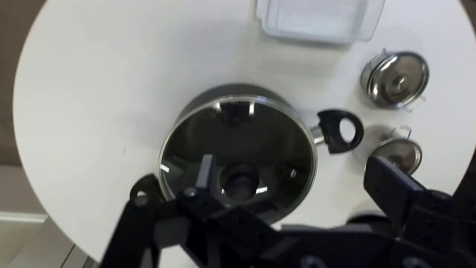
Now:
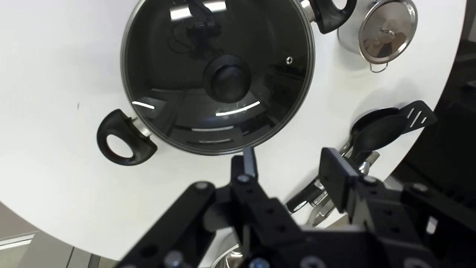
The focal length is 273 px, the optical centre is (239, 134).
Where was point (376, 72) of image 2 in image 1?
hidden
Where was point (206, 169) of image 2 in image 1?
hidden
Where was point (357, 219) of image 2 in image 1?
on the gripper
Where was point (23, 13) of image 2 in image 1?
[107, 80]
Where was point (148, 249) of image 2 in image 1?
on the gripper
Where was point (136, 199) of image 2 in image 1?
hidden
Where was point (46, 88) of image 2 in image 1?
[104, 132]
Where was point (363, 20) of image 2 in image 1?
[373, 147]
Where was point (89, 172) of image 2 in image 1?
[115, 201]
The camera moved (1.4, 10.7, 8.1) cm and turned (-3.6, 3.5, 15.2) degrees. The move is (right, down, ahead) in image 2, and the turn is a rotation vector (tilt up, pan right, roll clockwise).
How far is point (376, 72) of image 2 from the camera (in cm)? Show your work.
Same point in image 1: hidden, so can't triangulate
Depth ~ 51.2 cm
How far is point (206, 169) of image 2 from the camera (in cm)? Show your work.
Same point in image 1: hidden, so can't triangulate
Depth ~ 54.8 cm
